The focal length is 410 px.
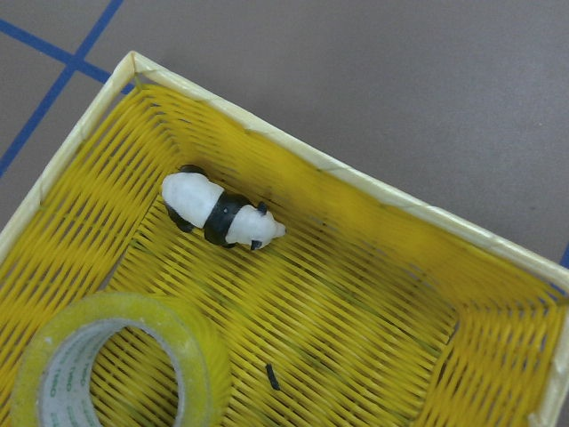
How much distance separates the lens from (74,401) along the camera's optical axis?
0.834ft

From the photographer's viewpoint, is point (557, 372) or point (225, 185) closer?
point (557, 372)

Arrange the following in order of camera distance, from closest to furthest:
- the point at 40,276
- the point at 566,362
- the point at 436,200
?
the point at 566,362, the point at 40,276, the point at 436,200

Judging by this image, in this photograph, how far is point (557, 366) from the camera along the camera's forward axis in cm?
18.7

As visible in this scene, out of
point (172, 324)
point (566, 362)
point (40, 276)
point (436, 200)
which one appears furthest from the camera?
point (436, 200)

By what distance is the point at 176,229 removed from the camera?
292 mm

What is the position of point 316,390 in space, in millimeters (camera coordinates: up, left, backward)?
(-113, -20, -261)

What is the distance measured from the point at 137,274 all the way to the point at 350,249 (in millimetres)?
150

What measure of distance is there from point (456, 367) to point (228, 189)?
0.185m

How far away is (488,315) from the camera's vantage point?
0.235 m

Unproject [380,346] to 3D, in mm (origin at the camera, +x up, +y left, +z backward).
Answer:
(-85, -60, -259)

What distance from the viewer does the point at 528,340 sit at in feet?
0.661

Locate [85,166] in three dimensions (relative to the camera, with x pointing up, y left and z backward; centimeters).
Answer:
(2.8, 12.5, -25.7)

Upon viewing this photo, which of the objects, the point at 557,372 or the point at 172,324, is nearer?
the point at 557,372

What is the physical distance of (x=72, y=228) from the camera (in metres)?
0.262

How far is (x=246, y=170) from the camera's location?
0.281m

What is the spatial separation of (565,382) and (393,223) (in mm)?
107

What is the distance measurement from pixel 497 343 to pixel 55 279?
10.52 inches

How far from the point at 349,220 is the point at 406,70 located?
0.439 feet

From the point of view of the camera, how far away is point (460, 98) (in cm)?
29.8

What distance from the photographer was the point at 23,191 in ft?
1.044

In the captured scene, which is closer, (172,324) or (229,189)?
(172,324)

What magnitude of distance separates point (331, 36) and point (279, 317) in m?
0.217
